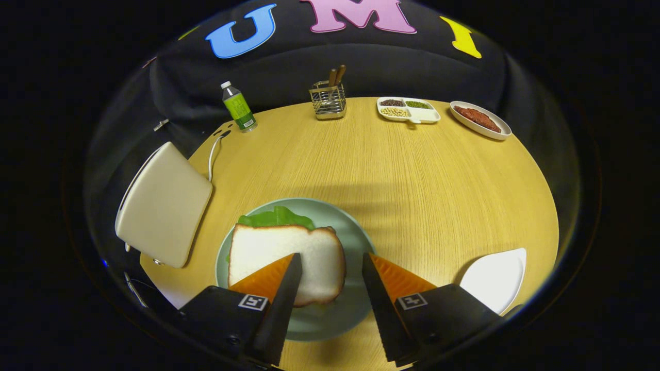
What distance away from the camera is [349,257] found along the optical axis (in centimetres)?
16.6

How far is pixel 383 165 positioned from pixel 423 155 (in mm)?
77

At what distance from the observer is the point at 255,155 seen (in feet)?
1.164

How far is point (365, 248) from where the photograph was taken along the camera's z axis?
6.43 inches

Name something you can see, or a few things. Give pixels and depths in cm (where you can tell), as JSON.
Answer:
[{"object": "pale green plate", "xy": [356, 237], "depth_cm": 17.3}, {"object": "cream toaster", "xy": [165, 205]}, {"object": "green bottle", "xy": [239, 106], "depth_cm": 38.7}, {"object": "white tray", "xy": [495, 279]}, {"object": "wire utensil holder", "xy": [327, 99]}]

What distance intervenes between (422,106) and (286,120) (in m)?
0.382

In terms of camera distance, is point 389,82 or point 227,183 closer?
point 227,183

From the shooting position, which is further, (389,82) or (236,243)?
(389,82)

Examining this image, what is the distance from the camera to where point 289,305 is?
0.088m

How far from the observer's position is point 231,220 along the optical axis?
0.245m

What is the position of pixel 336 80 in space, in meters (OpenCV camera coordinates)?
(0.004, -0.274, 0.285)

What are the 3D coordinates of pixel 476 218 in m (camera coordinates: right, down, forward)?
(0.192, 0.041, 0.168)

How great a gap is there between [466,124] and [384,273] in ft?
1.369

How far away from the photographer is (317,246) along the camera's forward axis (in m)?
0.154

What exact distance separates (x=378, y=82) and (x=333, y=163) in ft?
1.383

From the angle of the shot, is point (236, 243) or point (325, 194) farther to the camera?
point (325, 194)

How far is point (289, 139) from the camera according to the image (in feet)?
1.209

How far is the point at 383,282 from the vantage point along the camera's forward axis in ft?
0.308
